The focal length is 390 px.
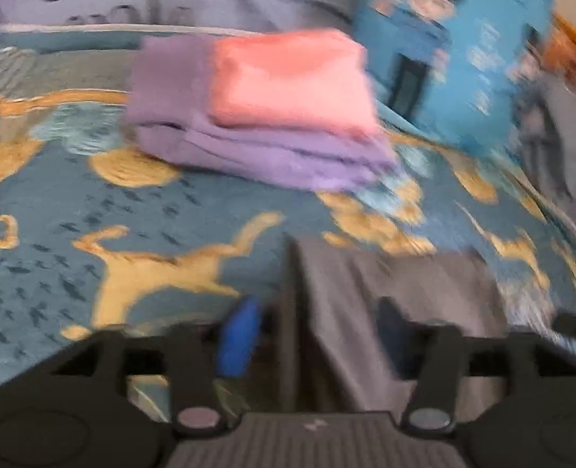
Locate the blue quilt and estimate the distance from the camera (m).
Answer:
[67, 200], 0.281 m

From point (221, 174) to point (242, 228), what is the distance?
0.202 ft

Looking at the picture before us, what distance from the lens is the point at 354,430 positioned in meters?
0.057

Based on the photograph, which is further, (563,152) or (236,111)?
(563,152)

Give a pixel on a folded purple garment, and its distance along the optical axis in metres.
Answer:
[252, 153], 0.324 metres

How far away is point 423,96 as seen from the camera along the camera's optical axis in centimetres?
50.0

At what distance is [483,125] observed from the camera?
54.9cm

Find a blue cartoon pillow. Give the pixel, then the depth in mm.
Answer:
(453, 25), 472 mm

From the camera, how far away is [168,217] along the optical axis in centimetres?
29.9

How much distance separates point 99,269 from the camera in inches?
9.98

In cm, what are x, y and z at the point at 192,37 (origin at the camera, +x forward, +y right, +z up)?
(38.5, -10.9, 21.3)

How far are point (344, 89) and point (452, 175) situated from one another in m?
0.248

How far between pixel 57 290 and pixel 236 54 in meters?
0.262

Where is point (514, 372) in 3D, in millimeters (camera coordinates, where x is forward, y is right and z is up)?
(69, 47, -30)

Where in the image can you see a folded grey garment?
[400,285]

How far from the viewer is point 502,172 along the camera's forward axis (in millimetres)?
595

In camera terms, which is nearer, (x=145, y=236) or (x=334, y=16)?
(x=145, y=236)

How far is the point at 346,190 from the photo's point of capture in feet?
1.269

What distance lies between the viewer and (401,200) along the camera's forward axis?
1.364ft

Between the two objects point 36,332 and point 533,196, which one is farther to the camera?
point 533,196

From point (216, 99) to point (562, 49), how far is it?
729 mm
